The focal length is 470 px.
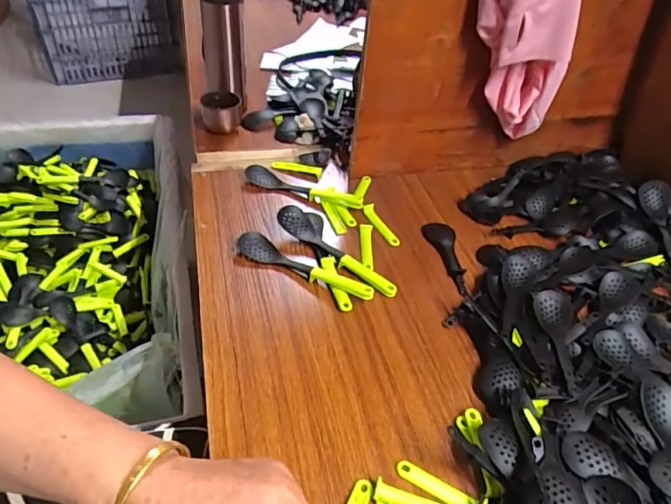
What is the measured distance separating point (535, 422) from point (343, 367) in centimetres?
18.2

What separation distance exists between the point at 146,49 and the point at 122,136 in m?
1.35

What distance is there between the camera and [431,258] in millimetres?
607

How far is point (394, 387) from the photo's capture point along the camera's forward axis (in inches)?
18.16

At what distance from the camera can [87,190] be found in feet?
3.35

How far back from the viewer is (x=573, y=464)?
0.39 meters

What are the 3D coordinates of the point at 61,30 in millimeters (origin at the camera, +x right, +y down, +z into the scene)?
(-1271, -1027, 2160)

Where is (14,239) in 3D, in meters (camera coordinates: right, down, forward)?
(-0.631, -0.024, 0.914)

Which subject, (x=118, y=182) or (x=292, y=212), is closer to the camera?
(x=292, y=212)

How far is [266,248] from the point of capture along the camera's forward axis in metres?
0.57

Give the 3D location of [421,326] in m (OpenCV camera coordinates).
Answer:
(0.097, 0.083, 0.521)

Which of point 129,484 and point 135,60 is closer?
point 129,484

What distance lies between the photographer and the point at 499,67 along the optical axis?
0.61 metres

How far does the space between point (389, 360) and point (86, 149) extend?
3.319ft

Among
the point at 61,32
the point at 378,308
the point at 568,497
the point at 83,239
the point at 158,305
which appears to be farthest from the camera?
the point at 61,32

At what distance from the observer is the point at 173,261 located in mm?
844

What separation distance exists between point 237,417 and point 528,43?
21.92 inches

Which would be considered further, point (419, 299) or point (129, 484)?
point (419, 299)

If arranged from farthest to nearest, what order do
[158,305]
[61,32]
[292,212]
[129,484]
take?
[61,32] > [158,305] > [292,212] > [129,484]

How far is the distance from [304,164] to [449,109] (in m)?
0.23

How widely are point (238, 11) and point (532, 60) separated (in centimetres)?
42.5

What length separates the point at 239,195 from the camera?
663mm

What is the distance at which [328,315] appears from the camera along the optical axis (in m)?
0.52
